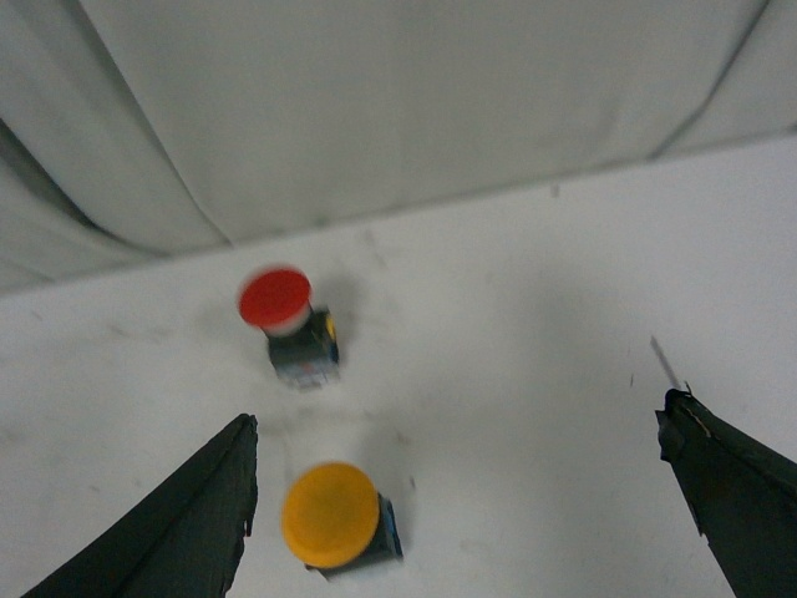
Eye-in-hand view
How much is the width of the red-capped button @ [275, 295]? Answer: 3.5cm.
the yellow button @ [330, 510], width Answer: 3.6cm.
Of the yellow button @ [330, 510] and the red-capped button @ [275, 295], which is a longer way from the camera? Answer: The red-capped button.
